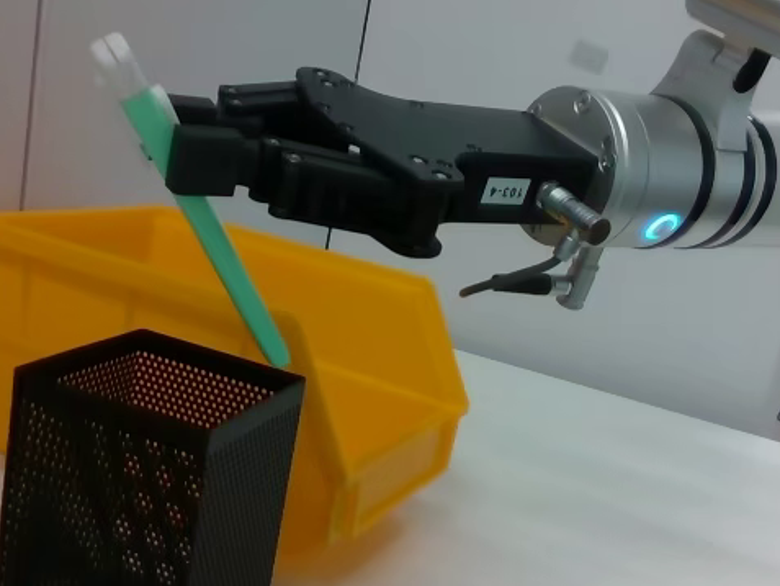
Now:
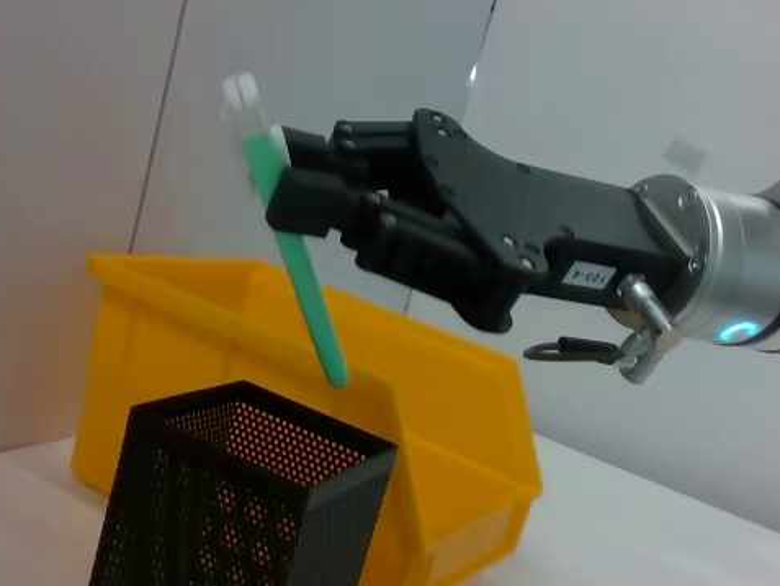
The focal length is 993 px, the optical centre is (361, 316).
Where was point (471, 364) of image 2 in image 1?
[385, 288]
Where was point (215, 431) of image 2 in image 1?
[116, 384]
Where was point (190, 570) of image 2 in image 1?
[98, 528]
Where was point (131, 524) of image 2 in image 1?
[31, 489]
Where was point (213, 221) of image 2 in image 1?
[107, 169]
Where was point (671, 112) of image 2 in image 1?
[569, 13]
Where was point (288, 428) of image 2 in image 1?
[193, 372]
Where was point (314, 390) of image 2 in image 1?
[221, 331]
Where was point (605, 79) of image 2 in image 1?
out of view
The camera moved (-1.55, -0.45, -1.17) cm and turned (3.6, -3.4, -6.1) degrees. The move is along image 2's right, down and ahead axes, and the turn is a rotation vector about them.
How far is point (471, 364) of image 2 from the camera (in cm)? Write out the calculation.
Match in image 1: (385, 288)
Lens distortion: small
Without the rotation = (385, 288) rotated by (-3.6, 3.4, 6.1) degrees = (444, 356)
Parallax in x = 444 − 471 = -27 px
Pixels from centre = 444 − 361 = 83 px
Depth = (focal length × move right − pixels from centre × move ahead) / parallax = (993 × (-1.55) − 83 × (-1.17)) / (-27) = (-1539.15 − (-97.11)) / (-27) = -1442.04 / (-27) = 53.4 cm
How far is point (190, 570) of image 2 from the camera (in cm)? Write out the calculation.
Match in image 1: (98, 528)
Lens distortion: small
Without the rotation = (98, 528) rotated by (-3.6, 3.4, 6.1) degrees = (133, 564)
Parallax in x = 133 − 190 = -57 px
Pixels from centre = 133 − 361 = -228 px
Depth = (focal length × move right − pixels from centre × move ahead) / parallax = (993 × (-1.55) − (-228) × (-1.17)) / (-57) = (-1539.15 − 266.76) / (-57) = -1805.91 / (-57) = 31.7 cm
